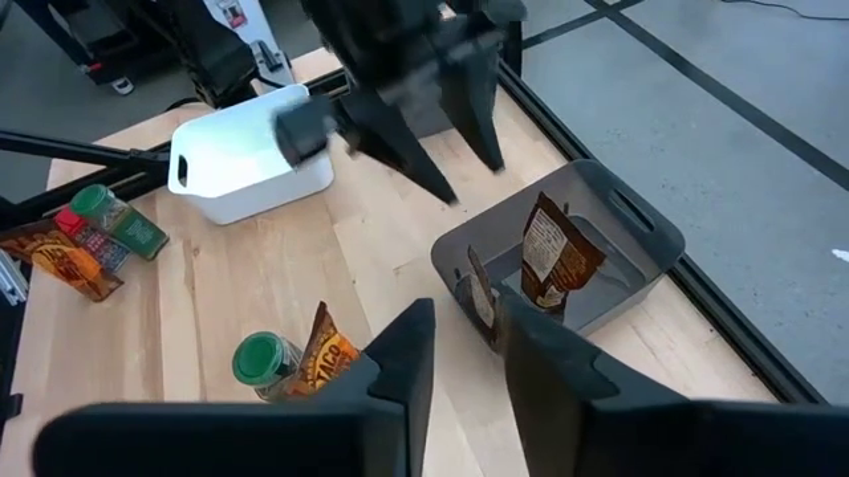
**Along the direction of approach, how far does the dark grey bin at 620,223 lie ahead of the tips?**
12.8 in

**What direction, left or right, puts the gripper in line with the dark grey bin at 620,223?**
right

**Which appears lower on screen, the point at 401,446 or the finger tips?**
the point at 401,446

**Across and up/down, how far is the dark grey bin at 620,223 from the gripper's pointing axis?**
right 7.5 in, then down 3.3 in

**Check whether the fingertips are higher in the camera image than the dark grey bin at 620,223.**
no

